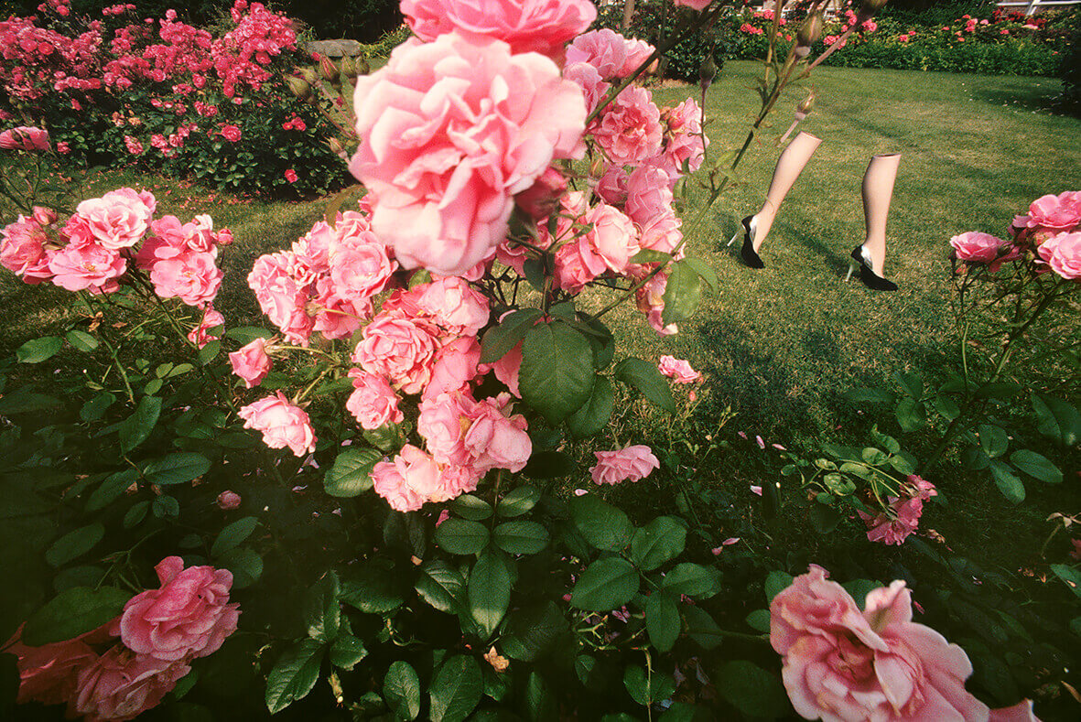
What's the biggest dimension of the cluster of pink roses near (x=900, y=512) in centimeters? Return JSON.
=> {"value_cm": 8.5}
14 cm wide hole, the large pink rose bloom near (x=458, y=145) pass or not
Return JSON.
=> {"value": true}
Estimate depth: the cluster of pink roses near (x=900, y=512). (Unit: centimeters) Return JSON.
=> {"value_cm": 56.8}
